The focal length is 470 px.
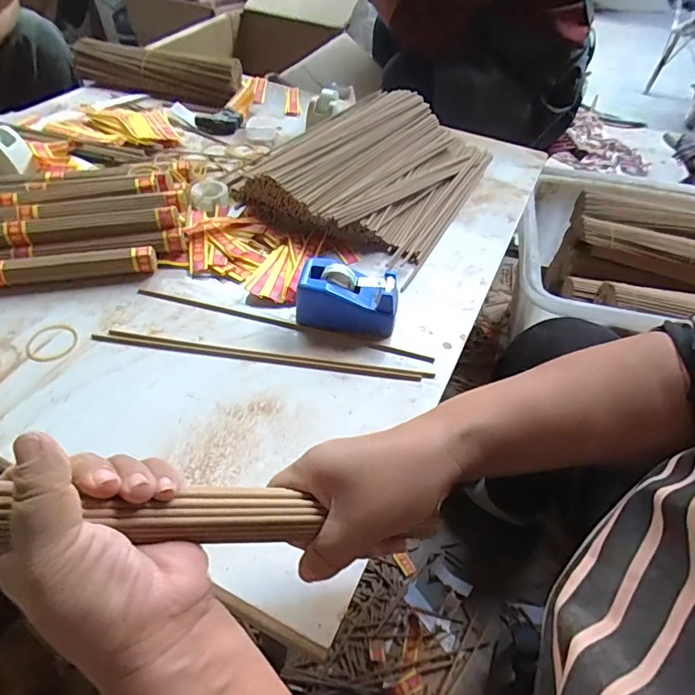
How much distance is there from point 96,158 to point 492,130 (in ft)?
2.597

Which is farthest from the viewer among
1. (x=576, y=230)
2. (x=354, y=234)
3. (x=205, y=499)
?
(x=576, y=230)

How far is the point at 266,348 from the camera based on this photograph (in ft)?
1.498

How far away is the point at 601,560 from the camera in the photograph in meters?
0.226

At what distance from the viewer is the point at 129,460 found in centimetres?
23.2

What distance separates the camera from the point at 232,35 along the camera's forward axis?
1.245 m

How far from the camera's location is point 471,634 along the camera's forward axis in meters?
0.689

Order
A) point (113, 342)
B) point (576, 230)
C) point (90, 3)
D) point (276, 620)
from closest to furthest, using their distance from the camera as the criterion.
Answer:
1. point (276, 620)
2. point (113, 342)
3. point (576, 230)
4. point (90, 3)

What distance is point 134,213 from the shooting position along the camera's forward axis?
0.528 meters

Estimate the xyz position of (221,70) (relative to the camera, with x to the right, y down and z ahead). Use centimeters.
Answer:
(-21.7, -47.6, 81.0)

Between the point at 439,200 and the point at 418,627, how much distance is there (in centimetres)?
60.7

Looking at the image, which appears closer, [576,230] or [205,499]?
[205,499]

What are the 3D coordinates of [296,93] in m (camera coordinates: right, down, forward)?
(-0.095, -0.472, 0.876)

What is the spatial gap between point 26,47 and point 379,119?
680 millimetres

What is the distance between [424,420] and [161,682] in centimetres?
17.2

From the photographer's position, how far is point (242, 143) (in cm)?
74.1

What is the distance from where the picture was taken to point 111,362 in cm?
43.8

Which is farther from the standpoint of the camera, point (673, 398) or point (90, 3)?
point (90, 3)

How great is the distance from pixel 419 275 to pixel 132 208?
33.4cm

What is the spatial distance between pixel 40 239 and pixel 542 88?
98.8 cm

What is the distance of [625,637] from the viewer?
0.640 feet

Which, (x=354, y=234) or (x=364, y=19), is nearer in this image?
(x=354, y=234)

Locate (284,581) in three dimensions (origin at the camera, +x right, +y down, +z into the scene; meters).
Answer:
(-0.043, 0.160, 0.320)
